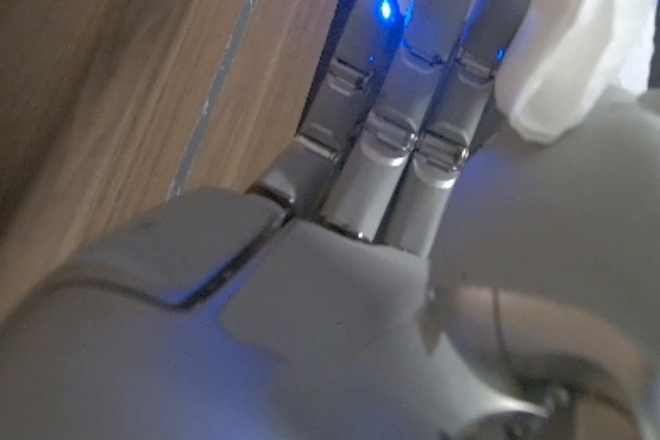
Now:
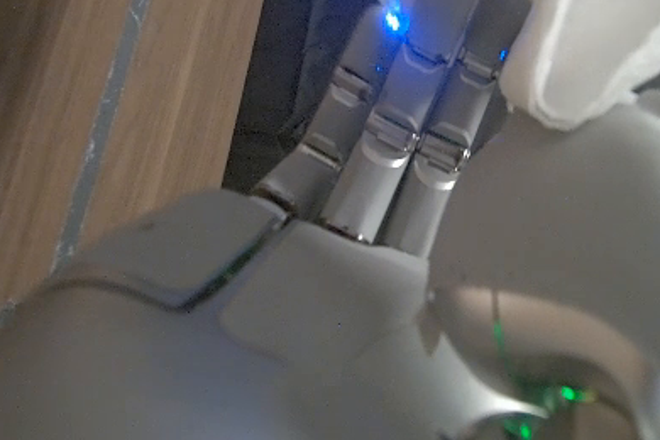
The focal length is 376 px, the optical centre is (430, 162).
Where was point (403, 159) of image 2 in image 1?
moved
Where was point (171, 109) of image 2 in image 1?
[260, 88]
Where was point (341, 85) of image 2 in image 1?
moved
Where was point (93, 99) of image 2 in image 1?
[214, 62]
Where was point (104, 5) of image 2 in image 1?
out of view
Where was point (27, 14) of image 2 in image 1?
out of view
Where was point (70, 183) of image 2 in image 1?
[188, 131]
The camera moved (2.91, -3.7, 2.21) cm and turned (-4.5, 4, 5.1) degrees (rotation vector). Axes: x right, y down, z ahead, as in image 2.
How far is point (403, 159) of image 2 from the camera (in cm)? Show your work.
Same point in image 1: it moved, so can't triangulate
Depth ~ 10.7 cm
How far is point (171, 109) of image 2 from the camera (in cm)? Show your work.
Same point in image 1: (260, 88)
Lens distortion: small
Without the rotation = (260, 88) rotated by (4.5, -4, -5.1) degrees = (216, 71)
Disparity in x = 216 - 171 = 45 px
Pixels from centre = 216 - 430 = -214 px
Depth = (focal length * move right - pixels from centre * move ahead) / disparity = (376 * 2.91 - (-214) * 2.21) / 45 = (1094.16 - (-472.94)) / 45 = 1567.1 / 45 = 34.8 cm
